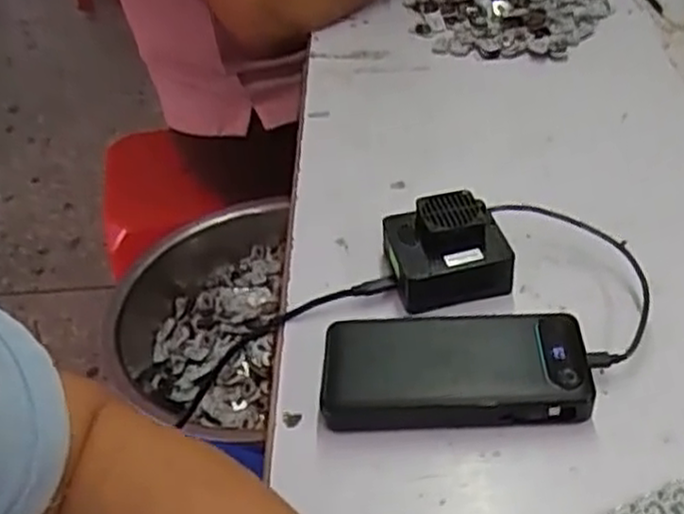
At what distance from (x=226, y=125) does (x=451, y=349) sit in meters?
0.610

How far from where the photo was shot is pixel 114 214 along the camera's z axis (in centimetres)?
114.0

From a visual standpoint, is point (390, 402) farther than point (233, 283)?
No

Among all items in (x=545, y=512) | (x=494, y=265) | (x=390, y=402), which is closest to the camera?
(x=545, y=512)

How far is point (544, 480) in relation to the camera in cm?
40.0

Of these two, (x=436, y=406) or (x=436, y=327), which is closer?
(x=436, y=406)

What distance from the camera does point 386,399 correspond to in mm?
423

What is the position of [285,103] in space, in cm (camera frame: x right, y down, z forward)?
(-6.5, -18.6, 95.6)

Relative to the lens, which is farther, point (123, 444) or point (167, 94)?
point (167, 94)

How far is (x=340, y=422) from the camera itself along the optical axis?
42.8 centimetres

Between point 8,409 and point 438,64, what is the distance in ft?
1.963

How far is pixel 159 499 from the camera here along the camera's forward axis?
0.941ft

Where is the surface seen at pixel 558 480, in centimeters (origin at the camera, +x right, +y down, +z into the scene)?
(12.0, 12.3, 39.8)

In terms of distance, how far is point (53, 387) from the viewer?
313 mm

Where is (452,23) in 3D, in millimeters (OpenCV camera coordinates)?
(126, -260, 855)

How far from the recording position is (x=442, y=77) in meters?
0.756

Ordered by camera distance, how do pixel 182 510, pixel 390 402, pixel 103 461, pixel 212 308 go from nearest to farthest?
pixel 182 510
pixel 103 461
pixel 390 402
pixel 212 308

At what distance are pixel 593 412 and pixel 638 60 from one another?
46.8 centimetres

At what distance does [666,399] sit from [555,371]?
0.246ft

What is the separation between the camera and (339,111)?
2.322ft

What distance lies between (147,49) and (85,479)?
2.471 ft

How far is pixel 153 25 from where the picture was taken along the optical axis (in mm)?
924

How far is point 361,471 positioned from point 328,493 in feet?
0.075
